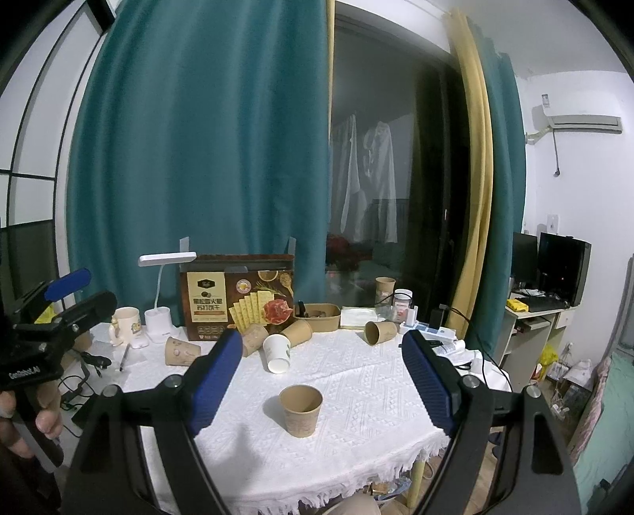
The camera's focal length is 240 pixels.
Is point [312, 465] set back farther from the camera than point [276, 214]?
no
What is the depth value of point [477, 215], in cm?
95.7
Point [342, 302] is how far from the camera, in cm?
126.9
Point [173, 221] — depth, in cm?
66.0
